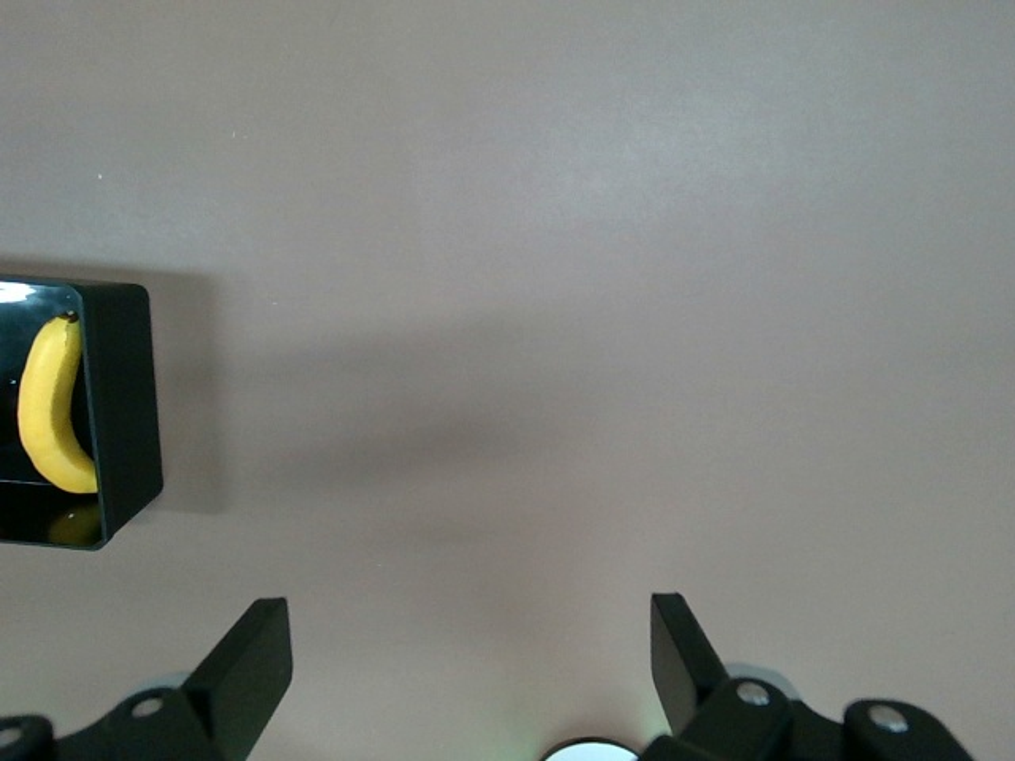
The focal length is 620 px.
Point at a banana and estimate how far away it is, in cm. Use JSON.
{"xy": [51, 444], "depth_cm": 56.0}
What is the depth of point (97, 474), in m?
0.542
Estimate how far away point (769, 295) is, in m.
0.560
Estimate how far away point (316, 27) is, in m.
0.530
